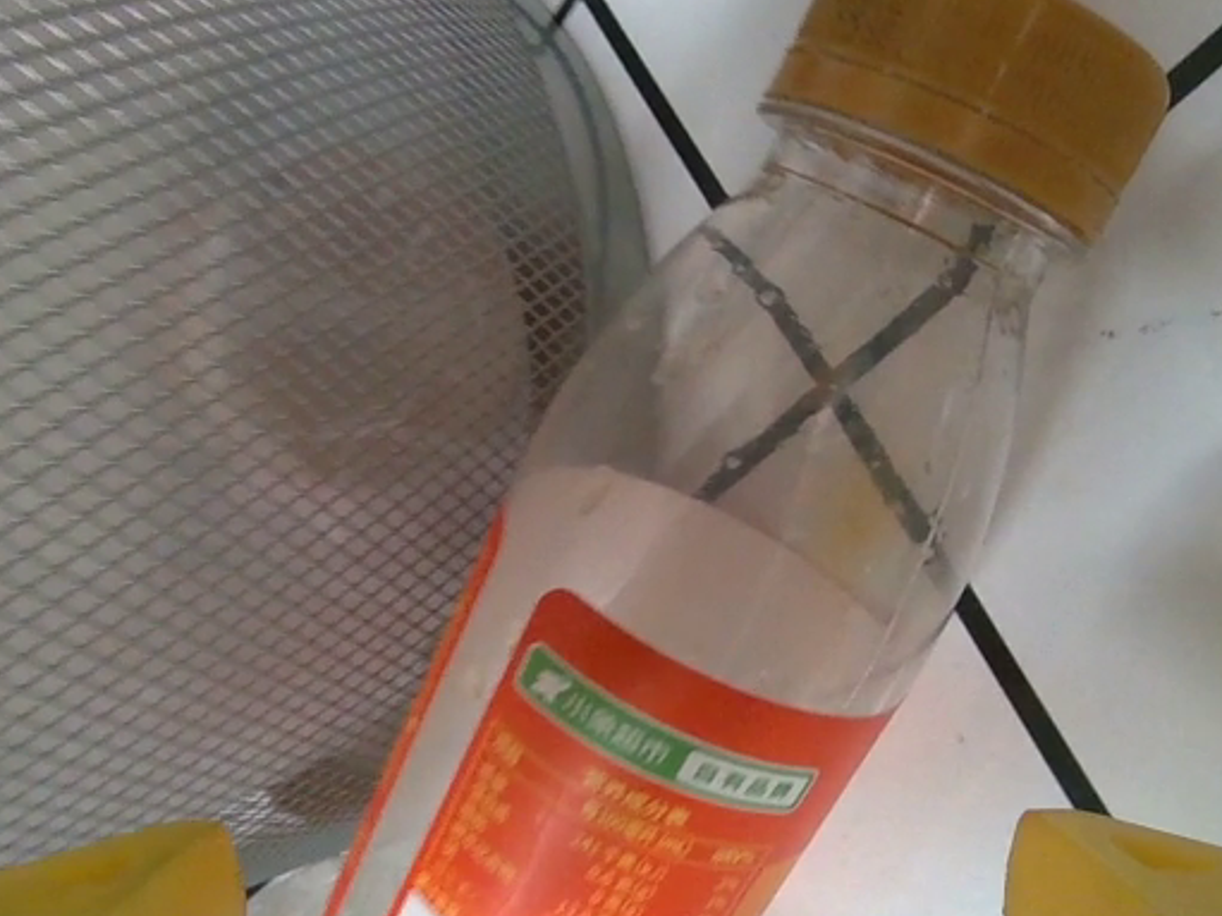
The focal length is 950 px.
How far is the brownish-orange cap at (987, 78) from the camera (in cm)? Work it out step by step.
Real size ~ 3.6 cm
Edges: (815, 4), (1146, 148)
Size in pixels = sqrt((1146 - 815)**2 + (148 - 4)**2) = 361 px
Distance from the camera = focal length * real size / size in pixels = 950 * 3.6 / 361 = 9.5 cm
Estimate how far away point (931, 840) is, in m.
0.137
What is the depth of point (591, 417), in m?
0.111
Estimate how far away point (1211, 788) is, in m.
0.111
